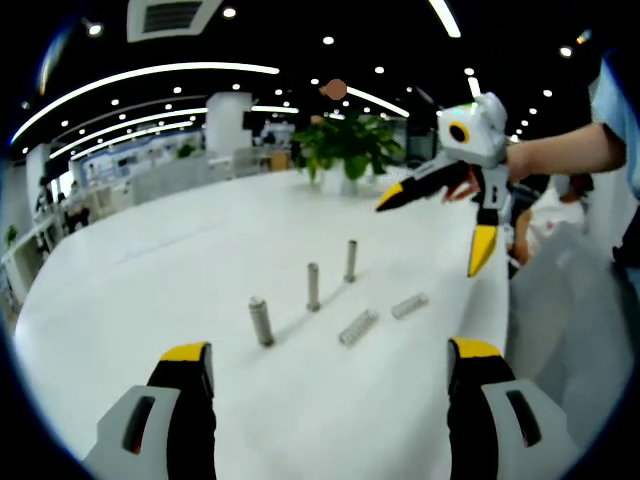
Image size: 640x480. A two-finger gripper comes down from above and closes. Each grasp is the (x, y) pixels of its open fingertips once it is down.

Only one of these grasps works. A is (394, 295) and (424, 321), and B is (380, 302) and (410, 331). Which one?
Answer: A

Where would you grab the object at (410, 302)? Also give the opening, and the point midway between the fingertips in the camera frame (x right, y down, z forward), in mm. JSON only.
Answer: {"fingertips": [[402, 298], [421, 315]], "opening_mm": 36, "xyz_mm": [103, 75, 235]}

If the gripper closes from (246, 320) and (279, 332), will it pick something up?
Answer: Yes

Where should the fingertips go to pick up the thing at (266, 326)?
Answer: [[241, 322], [285, 328]]

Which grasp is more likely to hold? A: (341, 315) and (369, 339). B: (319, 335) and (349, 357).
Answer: A

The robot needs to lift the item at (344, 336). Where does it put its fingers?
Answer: [[339, 316], [375, 338]]

